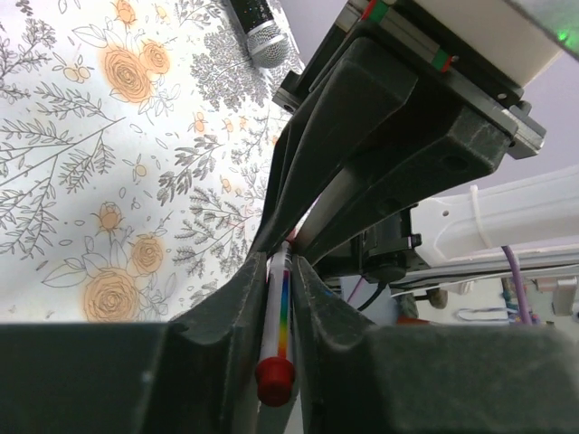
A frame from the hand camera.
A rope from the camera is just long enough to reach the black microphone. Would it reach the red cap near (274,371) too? Yes.
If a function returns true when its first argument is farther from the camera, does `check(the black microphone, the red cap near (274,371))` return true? Yes.
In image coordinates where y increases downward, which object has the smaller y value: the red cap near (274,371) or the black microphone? The black microphone.
